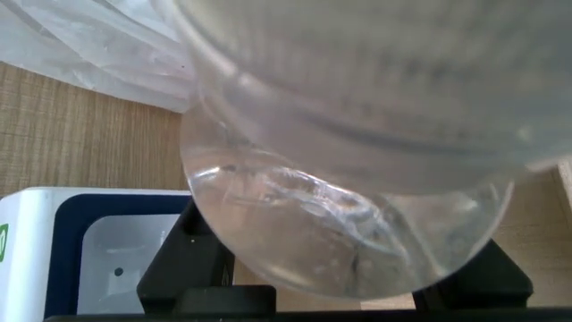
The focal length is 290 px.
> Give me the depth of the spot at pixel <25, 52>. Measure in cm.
Maybe 16.9 cm.
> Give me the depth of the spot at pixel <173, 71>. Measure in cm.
Maybe 19.5 cm.
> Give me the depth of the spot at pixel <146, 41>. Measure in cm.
Maybe 17.4 cm.
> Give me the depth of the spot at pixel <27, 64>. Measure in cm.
Maybe 17.1 cm.
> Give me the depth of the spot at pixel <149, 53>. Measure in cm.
Maybe 18.2 cm.
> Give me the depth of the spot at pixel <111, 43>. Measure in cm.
Maybe 17.4 cm.
